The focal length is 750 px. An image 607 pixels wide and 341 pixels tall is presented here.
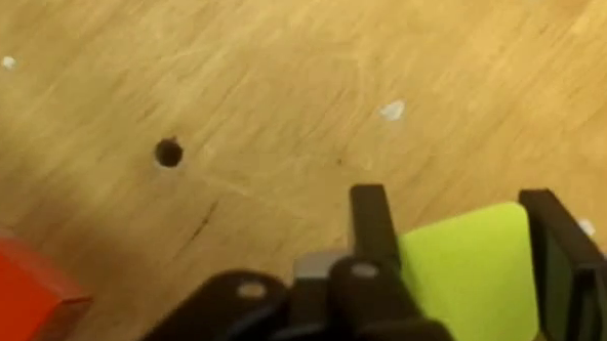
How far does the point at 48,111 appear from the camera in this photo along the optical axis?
25.4cm

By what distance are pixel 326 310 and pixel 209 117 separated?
0.451ft

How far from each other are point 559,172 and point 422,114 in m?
0.05

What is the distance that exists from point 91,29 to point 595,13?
167 millimetres

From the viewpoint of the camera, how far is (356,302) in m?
0.12

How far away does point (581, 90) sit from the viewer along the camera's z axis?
23.9 cm

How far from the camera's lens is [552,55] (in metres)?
0.24

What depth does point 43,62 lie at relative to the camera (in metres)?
0.26

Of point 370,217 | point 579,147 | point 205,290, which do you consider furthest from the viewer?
point 579,147

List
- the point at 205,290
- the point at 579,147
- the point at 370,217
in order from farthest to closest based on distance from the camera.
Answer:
the point at 579,147, the point at 370,217, the point at 205,290

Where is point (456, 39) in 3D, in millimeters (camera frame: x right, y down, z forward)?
(50, -43, 246)

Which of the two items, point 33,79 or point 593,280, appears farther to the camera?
point 33,79

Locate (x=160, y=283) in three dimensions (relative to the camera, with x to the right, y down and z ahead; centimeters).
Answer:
(-4.5, 3.6, 24.1)

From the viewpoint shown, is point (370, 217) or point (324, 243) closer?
point (370, 217)

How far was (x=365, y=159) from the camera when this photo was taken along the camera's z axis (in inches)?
9.52

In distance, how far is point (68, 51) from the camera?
25.7 cm

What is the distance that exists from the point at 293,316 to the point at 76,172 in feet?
0.49

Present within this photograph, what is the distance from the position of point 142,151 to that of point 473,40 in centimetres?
11.4

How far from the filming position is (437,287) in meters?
0.16

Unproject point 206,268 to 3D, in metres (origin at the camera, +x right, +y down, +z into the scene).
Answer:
(-0.031, 0.031, 0.241)

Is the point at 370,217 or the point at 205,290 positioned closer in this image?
the point at 205,290

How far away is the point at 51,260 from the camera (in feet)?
0.80

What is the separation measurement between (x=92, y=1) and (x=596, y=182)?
17.7 cm
